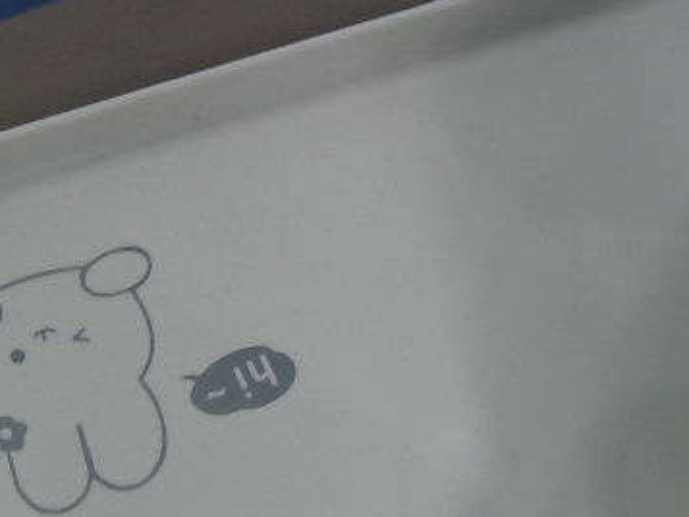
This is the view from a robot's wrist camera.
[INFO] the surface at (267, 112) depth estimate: 24.1 centimeters
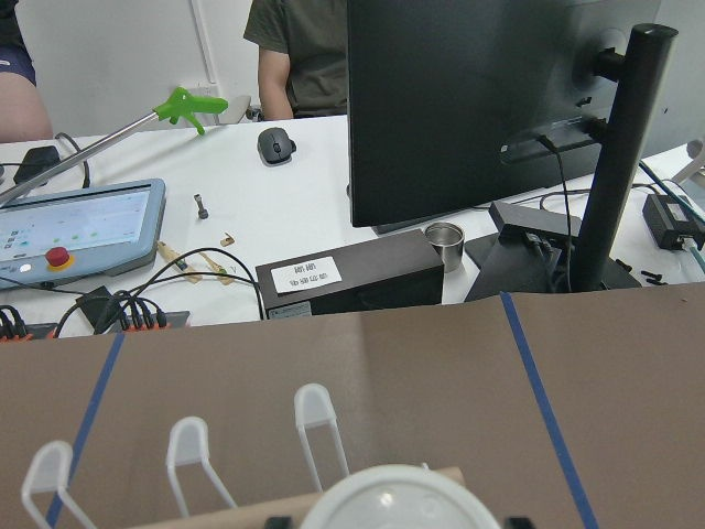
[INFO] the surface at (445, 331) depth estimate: 50.4 centimeters
